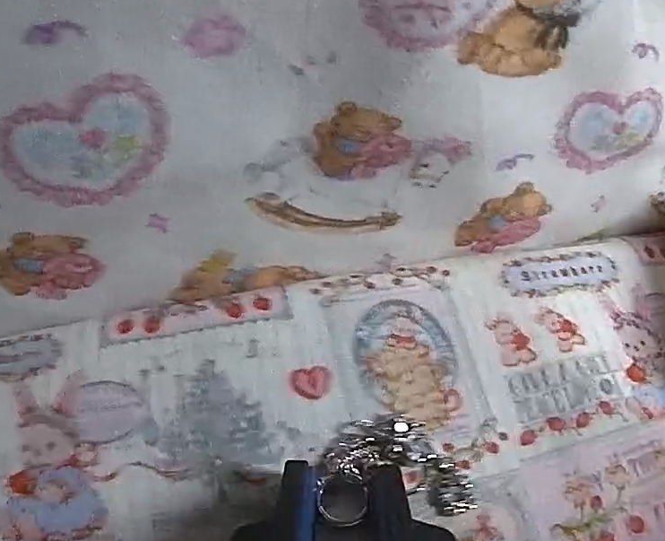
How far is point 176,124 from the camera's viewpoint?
107mm

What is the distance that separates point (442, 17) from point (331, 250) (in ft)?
0.239

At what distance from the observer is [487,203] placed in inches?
5.97

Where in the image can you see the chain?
(442, 481)

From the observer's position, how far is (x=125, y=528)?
11.4 cm

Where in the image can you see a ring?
(345, 503)

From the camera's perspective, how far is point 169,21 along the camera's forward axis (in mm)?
87

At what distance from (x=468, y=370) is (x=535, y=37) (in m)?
0.088

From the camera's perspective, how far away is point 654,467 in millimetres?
128

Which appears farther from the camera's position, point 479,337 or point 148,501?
point 479,337

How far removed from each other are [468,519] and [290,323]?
0.070 meters

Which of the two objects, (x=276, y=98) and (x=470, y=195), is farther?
(x=470, y=195)

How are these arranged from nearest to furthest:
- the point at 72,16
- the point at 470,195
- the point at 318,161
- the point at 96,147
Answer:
1. the point at 72,16
2. the point at 96,147
3. the point at 318,161
4. the point at 470,195

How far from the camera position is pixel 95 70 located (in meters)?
0.091

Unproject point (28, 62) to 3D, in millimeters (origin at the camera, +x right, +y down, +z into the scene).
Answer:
(-54, -39, 84)

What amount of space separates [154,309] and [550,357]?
4.47 inches

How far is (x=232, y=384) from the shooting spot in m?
0.139

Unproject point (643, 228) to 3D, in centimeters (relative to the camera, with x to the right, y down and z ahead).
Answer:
(11.3, -1.8, 17.8)

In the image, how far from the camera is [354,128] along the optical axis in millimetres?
120
